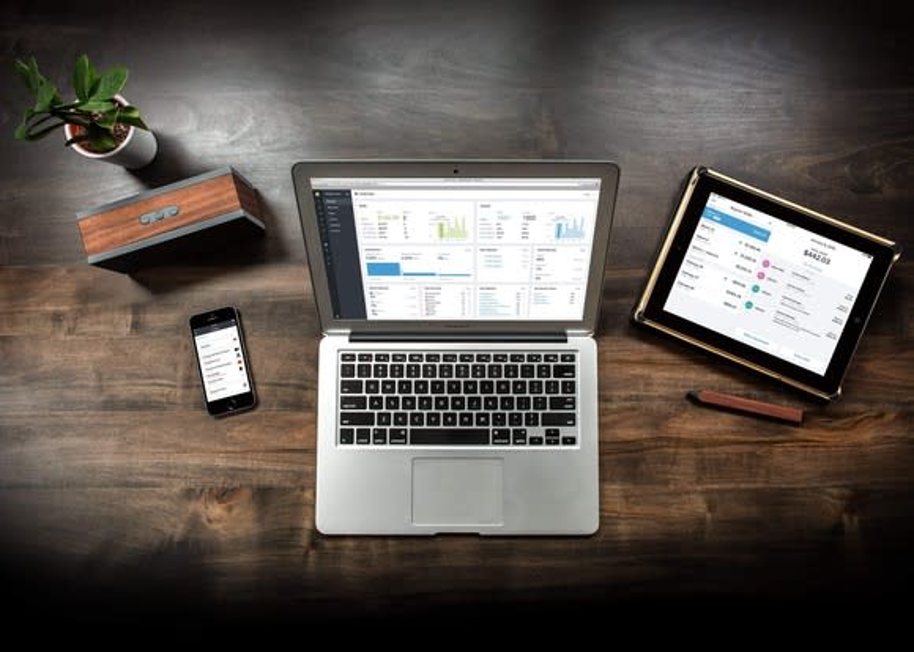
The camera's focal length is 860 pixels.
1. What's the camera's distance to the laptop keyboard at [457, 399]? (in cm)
95.8 cm
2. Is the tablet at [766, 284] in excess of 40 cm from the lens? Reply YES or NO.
YES
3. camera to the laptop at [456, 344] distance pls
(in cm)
96.5 cm
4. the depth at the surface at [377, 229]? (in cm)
86.4 cm
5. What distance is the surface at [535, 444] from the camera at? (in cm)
95.2 cm
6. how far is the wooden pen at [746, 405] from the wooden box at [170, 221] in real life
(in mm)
677 mm
